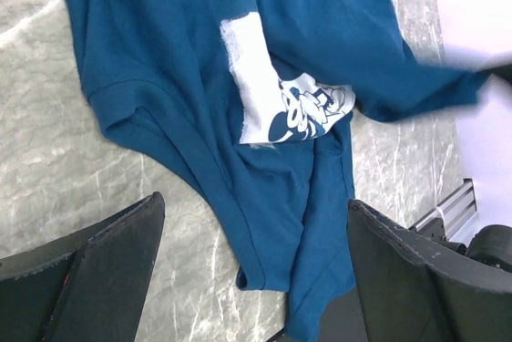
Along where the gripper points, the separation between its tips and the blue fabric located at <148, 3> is 15.3 cm.
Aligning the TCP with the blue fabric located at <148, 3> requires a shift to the left.
